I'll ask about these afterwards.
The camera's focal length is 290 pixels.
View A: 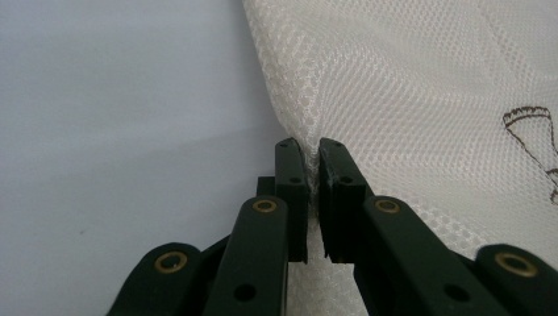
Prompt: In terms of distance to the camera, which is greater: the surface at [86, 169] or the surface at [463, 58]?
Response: The surface at [463, 58]

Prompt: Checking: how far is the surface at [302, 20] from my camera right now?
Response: 171 mm

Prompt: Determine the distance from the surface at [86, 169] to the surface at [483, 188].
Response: 243 mm

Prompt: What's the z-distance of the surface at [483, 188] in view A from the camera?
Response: 200 mm

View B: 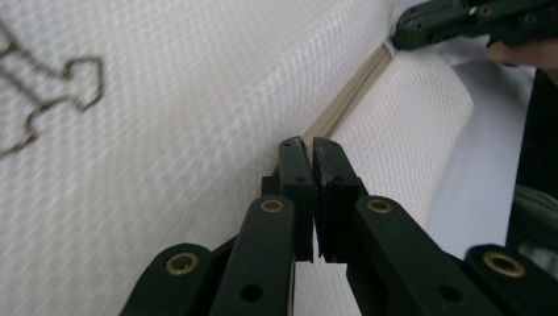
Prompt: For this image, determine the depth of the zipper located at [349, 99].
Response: 161 mm

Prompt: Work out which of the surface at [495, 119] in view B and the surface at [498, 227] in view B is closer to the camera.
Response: The surface at [498, 227] in view B

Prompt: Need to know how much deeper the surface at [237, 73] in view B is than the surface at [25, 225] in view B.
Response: 41 mm

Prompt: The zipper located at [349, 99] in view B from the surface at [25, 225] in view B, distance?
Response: 148 mm

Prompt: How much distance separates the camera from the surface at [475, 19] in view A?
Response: 231 mm

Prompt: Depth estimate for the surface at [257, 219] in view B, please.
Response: 70 mm

